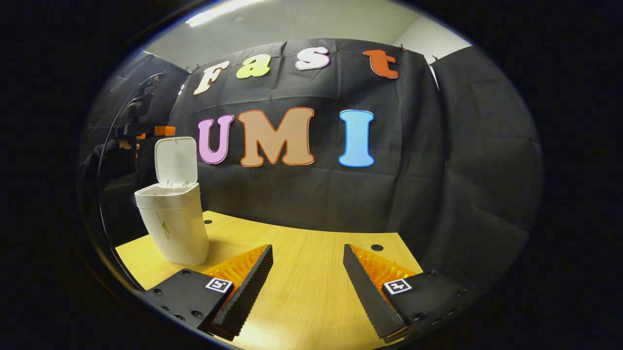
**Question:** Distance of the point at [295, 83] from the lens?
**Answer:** The camera is 58.4 cm from the point at [295, 83].

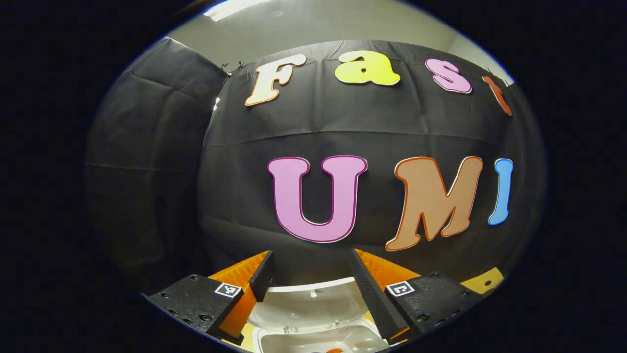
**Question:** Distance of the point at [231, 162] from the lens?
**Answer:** The camera is 54.1 cm from the point at [231, 162].

